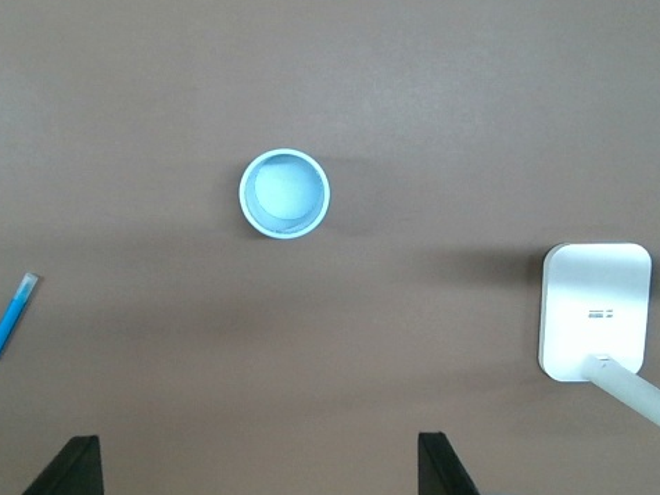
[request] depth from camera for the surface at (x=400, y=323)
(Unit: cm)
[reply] Looks like 66.0 centimeters.
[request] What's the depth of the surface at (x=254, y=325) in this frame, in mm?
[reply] Maybe 654 millimeters.
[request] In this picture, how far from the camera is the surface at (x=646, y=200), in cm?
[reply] Estimated at 64.4 centimeters.
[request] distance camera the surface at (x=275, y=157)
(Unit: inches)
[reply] Roughly 23.2 inches.
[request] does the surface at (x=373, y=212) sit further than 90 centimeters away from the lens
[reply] no
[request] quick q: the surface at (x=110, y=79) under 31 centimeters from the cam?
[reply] no
